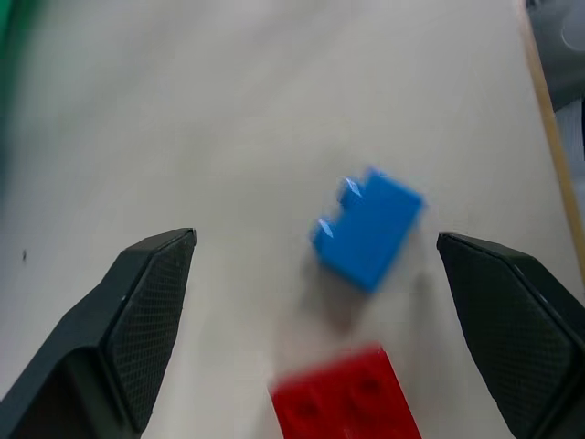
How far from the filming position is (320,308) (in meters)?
0.116

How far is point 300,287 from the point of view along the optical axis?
11.9 centimetres

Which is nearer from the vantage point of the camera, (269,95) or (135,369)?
(135,369)

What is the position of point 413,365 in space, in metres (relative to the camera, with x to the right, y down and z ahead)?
(0.035, 0.042, 0.103)

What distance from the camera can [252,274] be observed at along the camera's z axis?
0.400ft

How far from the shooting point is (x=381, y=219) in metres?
0.109

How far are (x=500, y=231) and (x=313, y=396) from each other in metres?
0.077

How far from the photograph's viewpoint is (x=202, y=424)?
0.107m

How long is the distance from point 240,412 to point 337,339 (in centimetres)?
3.7

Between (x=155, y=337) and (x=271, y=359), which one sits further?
(x=271, y=359)

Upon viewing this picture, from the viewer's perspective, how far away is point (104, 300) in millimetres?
64

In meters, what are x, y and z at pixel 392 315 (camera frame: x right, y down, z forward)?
(0.031, 0.029, 0.111)

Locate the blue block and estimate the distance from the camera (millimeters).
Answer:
(367, 230), 109 millimeters

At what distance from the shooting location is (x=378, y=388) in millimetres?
89

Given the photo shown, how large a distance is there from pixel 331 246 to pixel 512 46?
0.351 ft

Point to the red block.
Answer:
[347,402]

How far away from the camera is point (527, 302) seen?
0.066 metres

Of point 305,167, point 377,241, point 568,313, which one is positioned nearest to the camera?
point 568,313

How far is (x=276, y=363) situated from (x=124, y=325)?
63 mm
